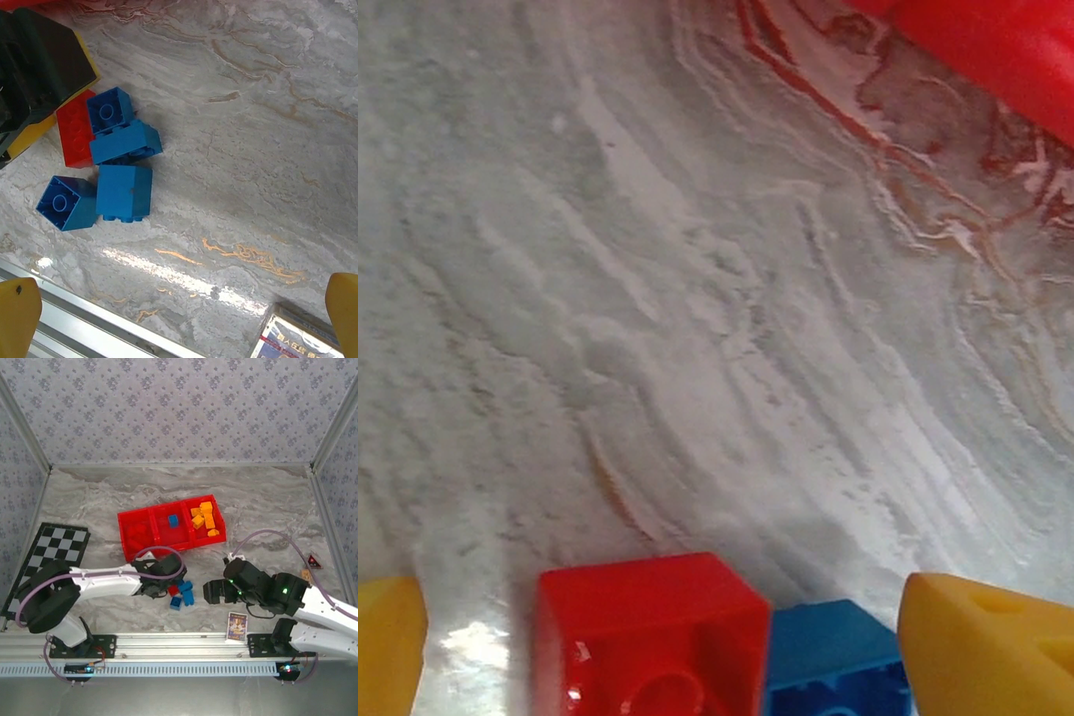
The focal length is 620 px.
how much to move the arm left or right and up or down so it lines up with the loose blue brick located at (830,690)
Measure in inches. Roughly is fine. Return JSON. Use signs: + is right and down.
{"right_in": 1, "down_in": 1}
